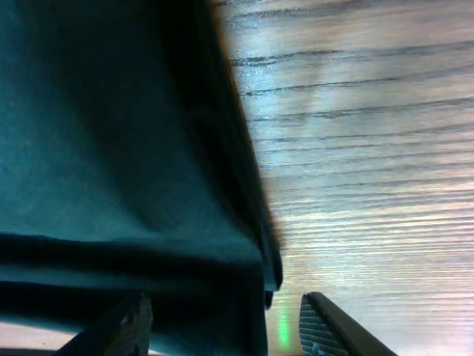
Input: Does the black fabric near (78, 191) lie to the right of the claw here? Format: JSON
Output: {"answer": false}
Input: To move toward the black fabric near (78, 191), should the gripper go up or down in the image? Format: JSON
Output: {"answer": "up"}
